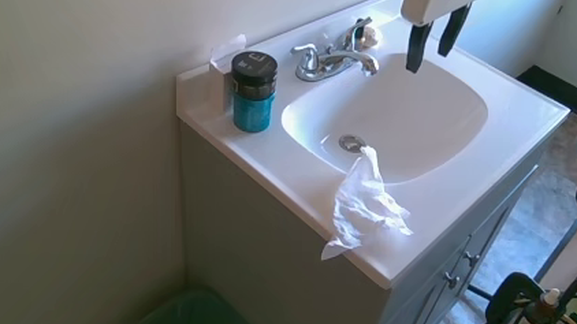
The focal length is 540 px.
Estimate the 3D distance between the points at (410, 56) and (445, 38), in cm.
9.1
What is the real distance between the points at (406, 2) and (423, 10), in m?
0.026
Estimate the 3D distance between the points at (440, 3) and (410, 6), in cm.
4.8
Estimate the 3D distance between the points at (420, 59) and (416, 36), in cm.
3.8
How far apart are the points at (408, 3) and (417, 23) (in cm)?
3.0
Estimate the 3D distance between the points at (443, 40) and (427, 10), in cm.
16.3
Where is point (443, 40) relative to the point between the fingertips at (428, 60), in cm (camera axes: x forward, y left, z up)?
1.2, -2.7, 3.5
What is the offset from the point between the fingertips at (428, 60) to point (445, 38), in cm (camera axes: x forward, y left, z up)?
1.0, -2.8, 3.7
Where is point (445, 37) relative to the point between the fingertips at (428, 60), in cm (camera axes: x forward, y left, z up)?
0.9, -2.8, 3.9
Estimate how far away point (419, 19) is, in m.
0.724
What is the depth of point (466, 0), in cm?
79.6
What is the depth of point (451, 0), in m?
0.760
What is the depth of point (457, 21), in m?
0.842
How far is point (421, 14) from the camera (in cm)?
71.9
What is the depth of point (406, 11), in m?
0.731
